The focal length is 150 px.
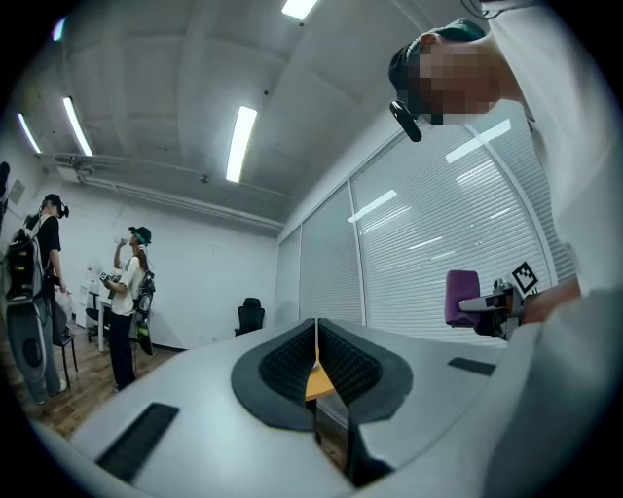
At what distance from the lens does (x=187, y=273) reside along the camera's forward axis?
235.5 cm

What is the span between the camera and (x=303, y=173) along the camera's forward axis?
2.961 metres

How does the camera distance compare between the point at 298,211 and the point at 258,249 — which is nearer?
the point at 298,211

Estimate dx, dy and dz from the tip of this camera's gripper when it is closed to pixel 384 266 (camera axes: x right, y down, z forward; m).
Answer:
(0.506, 0.076, 0.893)

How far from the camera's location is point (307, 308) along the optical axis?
1.781 metres

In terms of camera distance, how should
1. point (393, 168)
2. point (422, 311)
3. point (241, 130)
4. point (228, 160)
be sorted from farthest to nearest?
point (228, 160) → point (241, 130) → point (393, 168) → point (422, 311)

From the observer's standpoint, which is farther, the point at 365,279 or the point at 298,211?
the point at 298,211

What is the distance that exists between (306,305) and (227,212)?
7.810 ft

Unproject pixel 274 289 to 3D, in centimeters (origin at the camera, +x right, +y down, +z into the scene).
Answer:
(-84.2, 89.8, 308.9)

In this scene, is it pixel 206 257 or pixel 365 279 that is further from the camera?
pixel 206 257

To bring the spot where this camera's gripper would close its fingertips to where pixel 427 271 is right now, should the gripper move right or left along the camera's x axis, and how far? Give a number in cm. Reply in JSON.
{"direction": "right", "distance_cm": 66.1}

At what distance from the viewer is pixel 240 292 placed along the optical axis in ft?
9.119

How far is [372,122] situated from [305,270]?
205.0cm

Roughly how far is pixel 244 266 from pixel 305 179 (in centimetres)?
220.1

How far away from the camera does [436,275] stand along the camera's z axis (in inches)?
27.02

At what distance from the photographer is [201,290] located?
2.402 meters

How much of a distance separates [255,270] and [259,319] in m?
1.030

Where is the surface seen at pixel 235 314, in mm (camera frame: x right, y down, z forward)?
(-1550, 1314, 2569)

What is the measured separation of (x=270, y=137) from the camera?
87.94 inches

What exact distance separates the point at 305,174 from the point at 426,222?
260.2 cm

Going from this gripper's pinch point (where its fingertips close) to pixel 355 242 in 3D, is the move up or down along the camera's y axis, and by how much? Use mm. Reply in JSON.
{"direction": "up", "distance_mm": 103}

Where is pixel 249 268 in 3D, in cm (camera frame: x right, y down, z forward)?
(-138.7, 45.1, 303.5)

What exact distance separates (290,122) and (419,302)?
290.8 centimetres

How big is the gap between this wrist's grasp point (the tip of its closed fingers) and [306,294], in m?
1.848

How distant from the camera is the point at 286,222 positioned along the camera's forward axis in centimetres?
316.7

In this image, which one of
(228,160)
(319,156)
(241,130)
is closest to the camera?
(241,130)

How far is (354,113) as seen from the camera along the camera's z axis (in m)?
1.660
